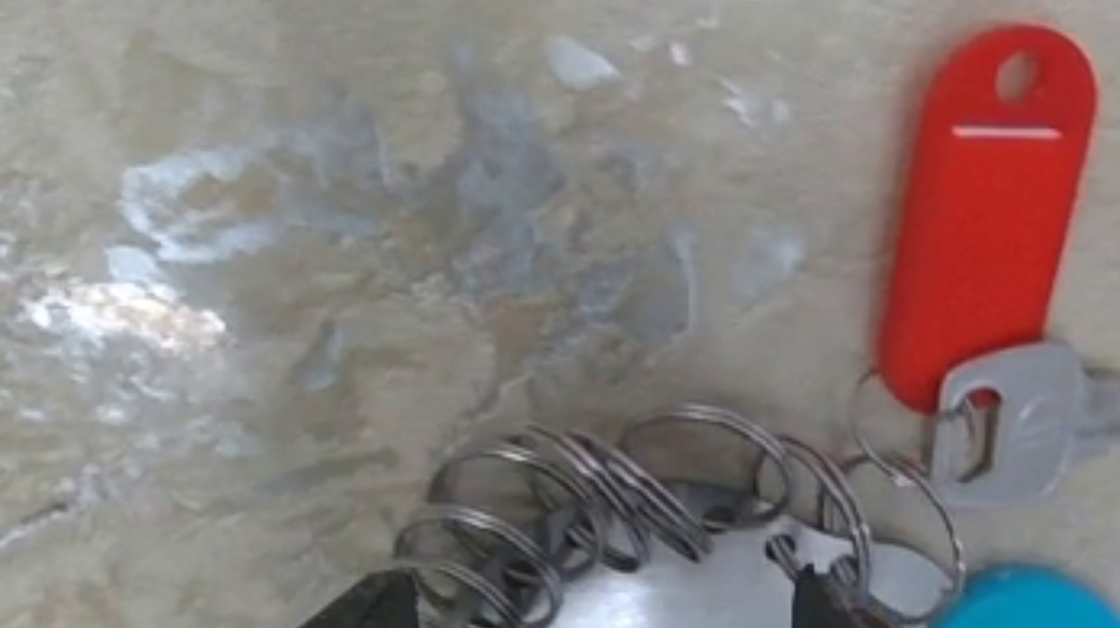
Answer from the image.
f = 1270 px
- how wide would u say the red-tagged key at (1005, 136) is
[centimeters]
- I'd say 2.1 centimeters.
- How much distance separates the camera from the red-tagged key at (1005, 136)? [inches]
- Approximately 5.8 inches.
